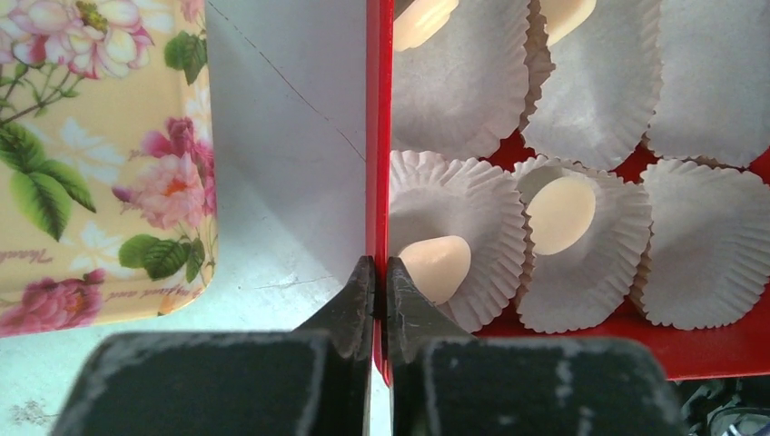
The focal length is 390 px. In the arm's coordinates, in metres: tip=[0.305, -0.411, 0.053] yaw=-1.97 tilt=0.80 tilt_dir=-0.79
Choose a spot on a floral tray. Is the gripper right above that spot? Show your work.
Floral tray: at (100, 154)
Where the gripper would land: (350, 243)
Error right in the image: about -0.097 m
Error up in the image: about 0.042 m
Image right, in the arm's axes = (cos(yaw), sin(yaw)) = (cos(-1.97), sin(-1.97)) = (-0.389, -0.921)
Image up, in the arm's axes = (-sin(yaw), cos(yaw)) = (0.921, -0.389)
Move = error right * image right + error up * image up = -0.097 * (-0.389, -0.921) + 0.042 * (0.921, -0.389) = (0.076, 0.073) m
Goal = tip + move = (0.305, -0.411) + (0.076, 0.073) = (0.381, -0.338) m
Length of the move = sqrt(0.076^2 + 0.073^2) = 0.105 m
Lined up (within 0.02 m)? 0.105 >= 0.02, so no
